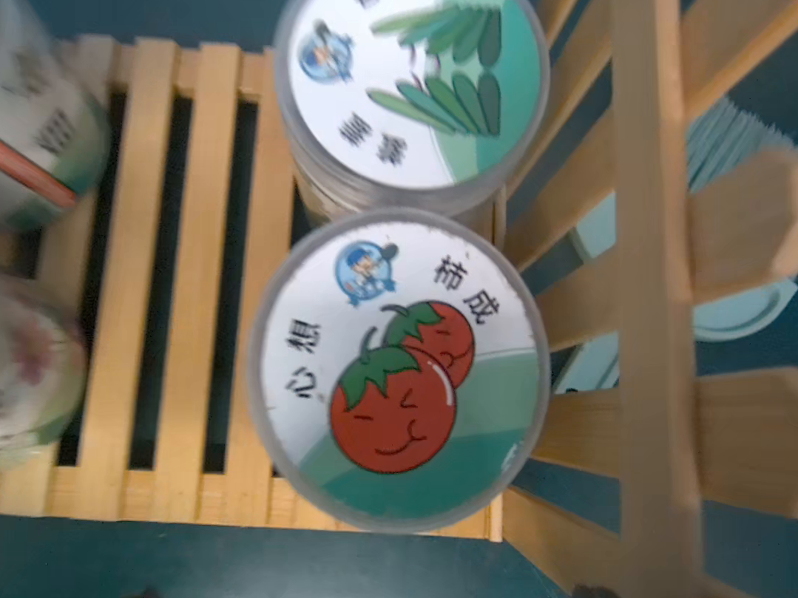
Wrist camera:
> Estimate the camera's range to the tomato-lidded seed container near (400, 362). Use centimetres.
Roughly 13.7 centimetres from the viewpoint.
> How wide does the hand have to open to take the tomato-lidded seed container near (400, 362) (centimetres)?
It's about 8.2 centimetres across.
